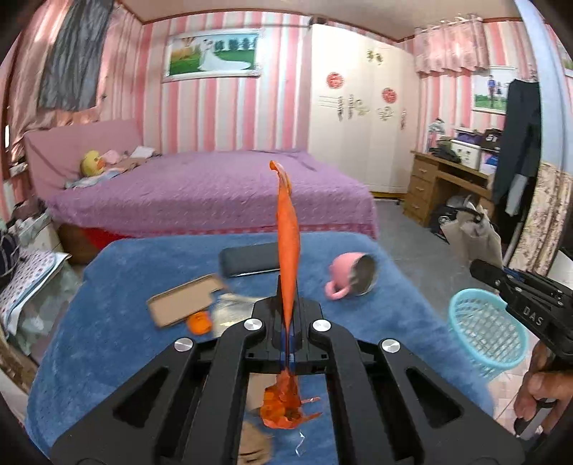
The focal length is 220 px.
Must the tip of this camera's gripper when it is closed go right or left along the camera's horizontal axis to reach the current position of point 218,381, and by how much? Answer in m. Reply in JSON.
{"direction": "left", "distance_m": 0.019}

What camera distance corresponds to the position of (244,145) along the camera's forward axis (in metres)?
2.748

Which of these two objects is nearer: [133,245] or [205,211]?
[133,245]

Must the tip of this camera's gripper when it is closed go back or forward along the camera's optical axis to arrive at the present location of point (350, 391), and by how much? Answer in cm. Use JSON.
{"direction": "back", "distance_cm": 8.5}

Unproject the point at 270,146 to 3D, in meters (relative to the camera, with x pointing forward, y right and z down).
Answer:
(2.821, -0.212, -1.087)

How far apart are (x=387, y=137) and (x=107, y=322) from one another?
2963 mm

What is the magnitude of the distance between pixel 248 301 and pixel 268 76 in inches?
115.93

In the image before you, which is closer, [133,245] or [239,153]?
[133,245]

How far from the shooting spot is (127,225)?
94.5 cm

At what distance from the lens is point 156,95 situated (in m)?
2.171

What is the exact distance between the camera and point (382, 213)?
225.7 centimetres

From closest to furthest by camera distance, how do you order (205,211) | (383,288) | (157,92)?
(383,288) < (205,211) < (157,92)

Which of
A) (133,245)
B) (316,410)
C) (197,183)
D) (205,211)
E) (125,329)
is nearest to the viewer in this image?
(316,410)

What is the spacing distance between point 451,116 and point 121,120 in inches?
155.70

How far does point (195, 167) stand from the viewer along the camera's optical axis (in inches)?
59.26

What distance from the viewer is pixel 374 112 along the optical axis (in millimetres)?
2255

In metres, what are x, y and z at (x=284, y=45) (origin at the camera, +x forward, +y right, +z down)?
(2.204, -0.025, -2.421)

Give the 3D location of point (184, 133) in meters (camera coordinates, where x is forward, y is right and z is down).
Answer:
(2.511, -1.346, -1.242)

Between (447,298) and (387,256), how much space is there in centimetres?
98.0

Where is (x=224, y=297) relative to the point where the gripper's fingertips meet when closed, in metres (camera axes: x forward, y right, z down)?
(0.182, -0.093, 0.070)

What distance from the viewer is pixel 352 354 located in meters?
0.060

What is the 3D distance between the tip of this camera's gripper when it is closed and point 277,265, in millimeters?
323

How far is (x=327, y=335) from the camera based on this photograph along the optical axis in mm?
70

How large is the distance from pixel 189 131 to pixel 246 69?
3.622 ft

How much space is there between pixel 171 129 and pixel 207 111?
0.544 m

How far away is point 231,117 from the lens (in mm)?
2554

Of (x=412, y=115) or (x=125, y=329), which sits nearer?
(x=125, y=329)
